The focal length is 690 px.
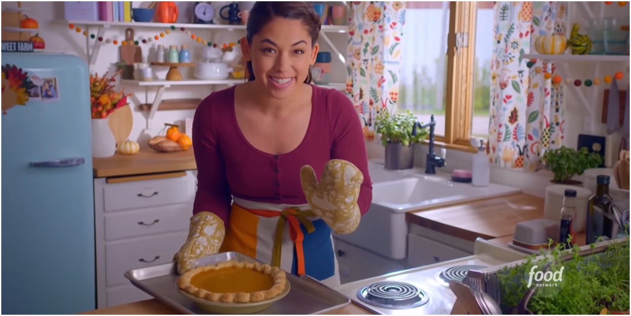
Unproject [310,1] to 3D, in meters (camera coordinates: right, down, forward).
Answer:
(-0.03, -0.87, 3.86)

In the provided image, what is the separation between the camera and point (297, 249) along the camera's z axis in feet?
5.72

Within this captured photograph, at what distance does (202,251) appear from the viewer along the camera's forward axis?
1.58 meters

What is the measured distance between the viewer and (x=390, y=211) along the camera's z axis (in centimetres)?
258

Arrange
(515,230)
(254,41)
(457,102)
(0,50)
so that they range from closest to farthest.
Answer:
(254,41), (515,230), (0,50), (457,102)

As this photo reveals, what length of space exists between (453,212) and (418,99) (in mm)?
1362

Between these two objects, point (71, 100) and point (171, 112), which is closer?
point (71, 100)

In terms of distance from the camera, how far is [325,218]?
150 cm

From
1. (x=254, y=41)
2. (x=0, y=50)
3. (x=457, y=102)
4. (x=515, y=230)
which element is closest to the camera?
(x=254, y=41)

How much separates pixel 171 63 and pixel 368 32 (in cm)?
103

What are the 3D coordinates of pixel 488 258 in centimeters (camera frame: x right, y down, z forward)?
(51, 30, 205)

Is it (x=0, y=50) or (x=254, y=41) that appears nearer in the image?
(x=254, y=41)

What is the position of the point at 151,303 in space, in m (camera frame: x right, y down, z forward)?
(-0.34, 0.31, 1.46)

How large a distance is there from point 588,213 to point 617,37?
27.1 inches

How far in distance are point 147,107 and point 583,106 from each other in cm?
219

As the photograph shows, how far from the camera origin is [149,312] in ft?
4.63

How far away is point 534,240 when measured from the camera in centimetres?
204

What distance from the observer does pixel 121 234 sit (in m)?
3.18

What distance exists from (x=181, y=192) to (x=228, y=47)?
3.16 ft

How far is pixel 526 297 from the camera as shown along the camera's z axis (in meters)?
1.28

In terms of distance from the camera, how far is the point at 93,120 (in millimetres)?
3375

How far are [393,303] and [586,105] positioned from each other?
1.49 m

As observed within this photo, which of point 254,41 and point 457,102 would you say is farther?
point 457,102
